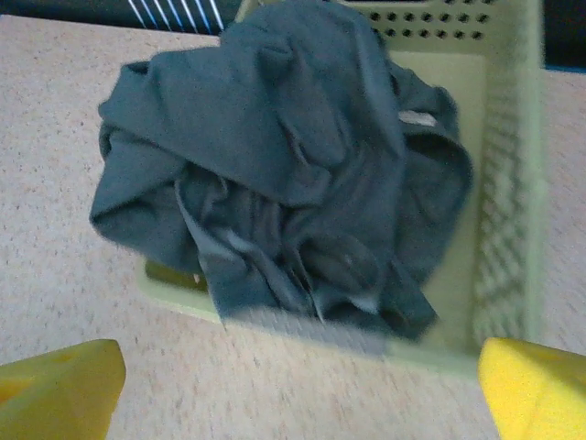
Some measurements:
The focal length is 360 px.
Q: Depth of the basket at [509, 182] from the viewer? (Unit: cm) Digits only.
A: 21.8
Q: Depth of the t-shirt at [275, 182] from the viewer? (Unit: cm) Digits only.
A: 22.0
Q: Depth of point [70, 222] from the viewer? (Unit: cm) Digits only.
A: 33.0
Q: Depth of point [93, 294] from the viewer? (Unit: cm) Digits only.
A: 29.7
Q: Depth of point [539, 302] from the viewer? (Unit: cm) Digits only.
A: 16.6
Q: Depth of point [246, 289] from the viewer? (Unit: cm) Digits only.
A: 19.1
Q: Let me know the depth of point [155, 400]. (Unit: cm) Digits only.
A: 25.6
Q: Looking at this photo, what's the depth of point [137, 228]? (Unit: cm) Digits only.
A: 20.2
